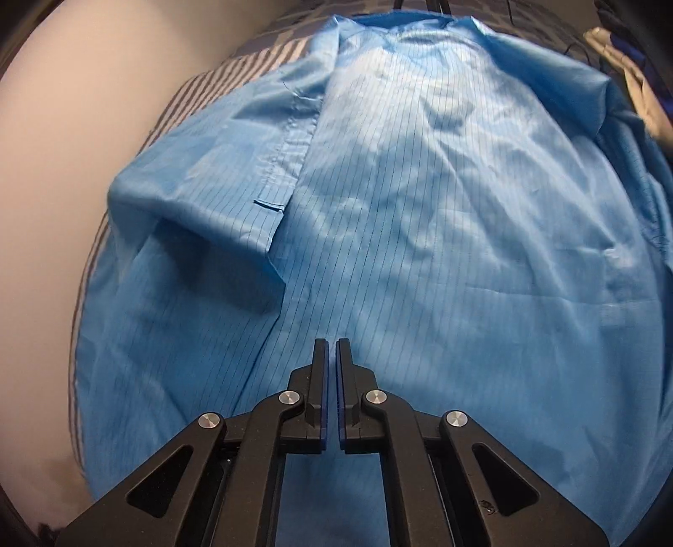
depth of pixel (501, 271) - 13.5 cm
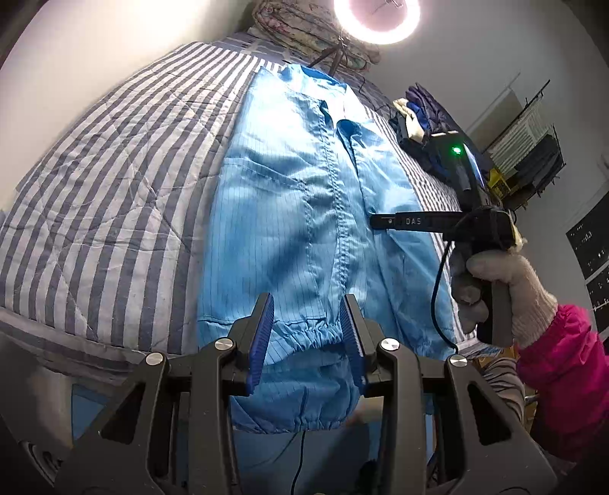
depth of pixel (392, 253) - 26.6 cm
